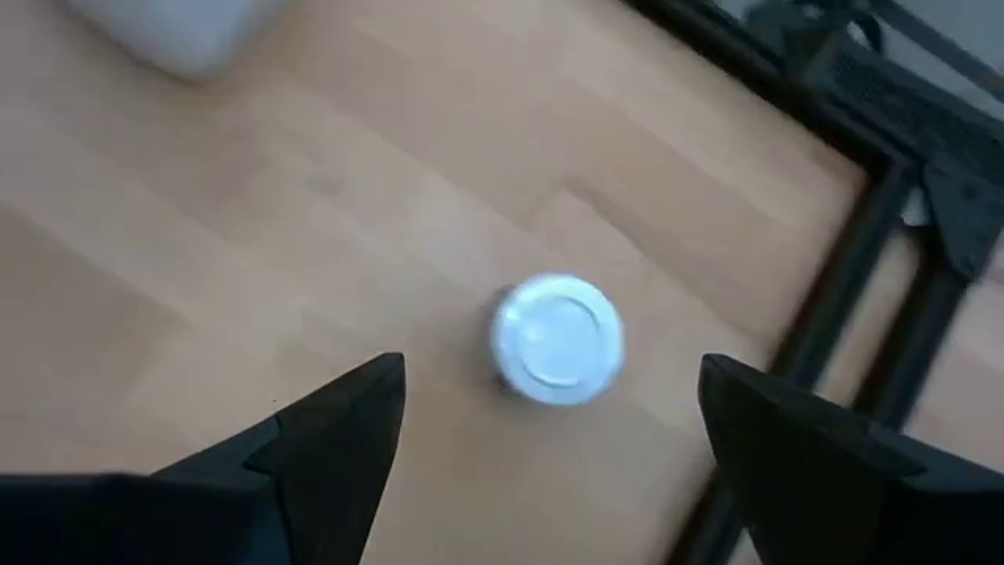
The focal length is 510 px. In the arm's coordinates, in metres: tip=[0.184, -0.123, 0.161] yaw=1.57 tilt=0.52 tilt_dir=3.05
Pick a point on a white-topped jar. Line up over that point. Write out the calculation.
White-topped jar: pixel (559, 339)
Where the gripper would land: (526, 370)
Gap right in the picture ~ 0.011 m
Gap up in the picture ~ 0.011 m
Picture right, in the arm's axes = (cos(yaw), sin(yaw)) = (cos(1.57), sin(1.57)) = (0.001, 1.000)
Picture up, in the arm's axes = (-sin(yaw), cos(yaw)) = (-1.000, 0.001)
Move = gap right * picture right + gap up * picture up = 0.011 * (0.001, 1.000) + 0.011 * (-1.000, 0.001) = (-0.011, 0.011) m
Goal = tip + move = (0.184, -0.123) + (-0.011, 0.011) = (0.173, -0.112) m
Distance to move = sqrt((-0.011)**2 + 0.011**2) = 0.016 m
Already lined up (within 0.02 m)? 0.016 < 0.02, so yes
